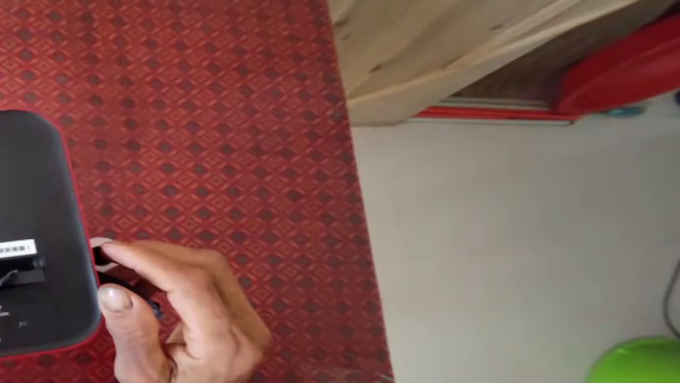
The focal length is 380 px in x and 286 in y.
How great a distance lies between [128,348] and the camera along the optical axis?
0.500 feet

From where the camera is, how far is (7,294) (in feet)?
0.431

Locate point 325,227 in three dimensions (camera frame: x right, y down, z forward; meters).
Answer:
(0.002, 0.037, 0.406)

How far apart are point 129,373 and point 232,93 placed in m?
0.324

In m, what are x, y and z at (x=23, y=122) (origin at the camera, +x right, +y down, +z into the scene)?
(-0.122, -0.055, 0.159)

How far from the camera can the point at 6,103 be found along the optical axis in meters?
0.246

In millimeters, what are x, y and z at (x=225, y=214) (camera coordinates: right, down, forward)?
(-64, 17, 346)

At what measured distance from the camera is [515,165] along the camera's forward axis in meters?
2.124

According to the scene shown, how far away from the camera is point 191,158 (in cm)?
34.2

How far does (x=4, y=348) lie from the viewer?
11.8 centimetres

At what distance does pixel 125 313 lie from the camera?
0.493ft

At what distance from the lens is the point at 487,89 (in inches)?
82.78

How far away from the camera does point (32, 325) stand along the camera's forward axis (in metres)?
0.132
